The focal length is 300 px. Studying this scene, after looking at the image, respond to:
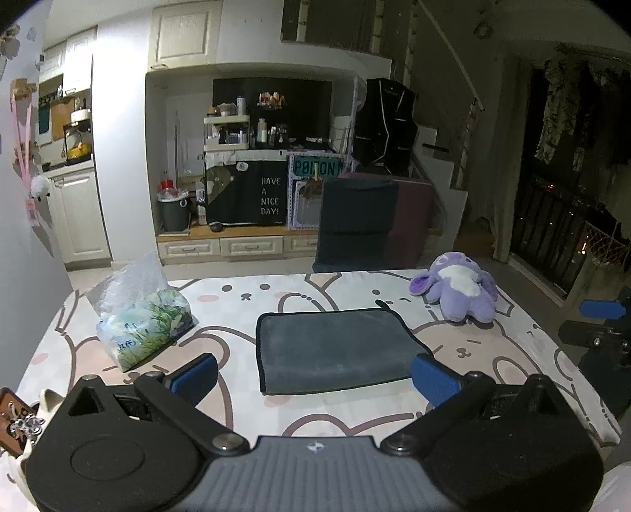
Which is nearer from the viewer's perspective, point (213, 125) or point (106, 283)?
point (106, 283)

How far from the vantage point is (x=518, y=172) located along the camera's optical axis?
7.657ft

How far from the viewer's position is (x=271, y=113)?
74.06 inches

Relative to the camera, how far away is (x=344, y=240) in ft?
4.653

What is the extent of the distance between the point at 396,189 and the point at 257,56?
128.8cm

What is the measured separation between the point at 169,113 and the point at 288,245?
1.530 metres

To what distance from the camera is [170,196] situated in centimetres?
197.8

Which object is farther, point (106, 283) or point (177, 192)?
point (177, 192)

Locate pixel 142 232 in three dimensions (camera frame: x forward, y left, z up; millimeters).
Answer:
(1977, 1326, 432)

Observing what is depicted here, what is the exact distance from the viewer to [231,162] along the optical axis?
1955 millimetres

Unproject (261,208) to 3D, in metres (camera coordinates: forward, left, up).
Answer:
(2.193, 0.406, 0.610)

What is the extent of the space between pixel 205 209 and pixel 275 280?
5.576 ft

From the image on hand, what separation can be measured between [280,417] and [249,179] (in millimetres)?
1969

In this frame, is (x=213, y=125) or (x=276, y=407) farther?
(x=213, y=125)

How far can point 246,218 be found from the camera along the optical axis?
2209mm

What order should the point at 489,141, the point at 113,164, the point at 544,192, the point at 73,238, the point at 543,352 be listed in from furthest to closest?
1. the point at 489,141
2. the point at 544,192
3. the point at 73,238
4. the point at 113,164
5. the point at 543,352

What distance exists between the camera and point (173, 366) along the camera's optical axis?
46.3 cm

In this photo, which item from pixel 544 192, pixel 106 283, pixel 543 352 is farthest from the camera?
pixel 544 192

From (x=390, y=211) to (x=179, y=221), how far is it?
159.3cm

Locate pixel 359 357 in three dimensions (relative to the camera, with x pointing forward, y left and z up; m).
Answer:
(0.502, -0.078, -0.121)

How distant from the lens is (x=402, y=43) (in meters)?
1.543

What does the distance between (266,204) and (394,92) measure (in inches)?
51.24

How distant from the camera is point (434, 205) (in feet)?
7.730
